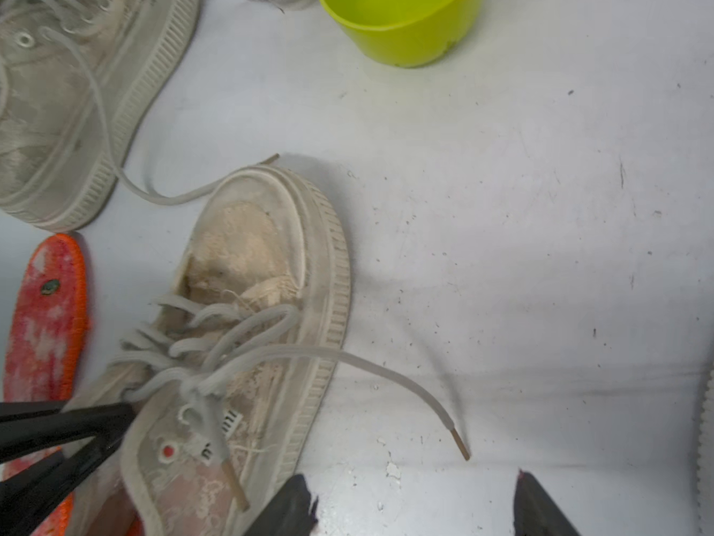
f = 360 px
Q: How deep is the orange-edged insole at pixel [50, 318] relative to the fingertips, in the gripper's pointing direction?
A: 17.4 cm.
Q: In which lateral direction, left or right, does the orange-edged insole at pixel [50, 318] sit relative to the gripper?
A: Left, I think.
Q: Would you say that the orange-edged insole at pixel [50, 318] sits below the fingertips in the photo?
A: No.
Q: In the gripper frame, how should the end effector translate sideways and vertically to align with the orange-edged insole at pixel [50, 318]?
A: The gripper should go 27.8 cm left and 5.4 cm down.
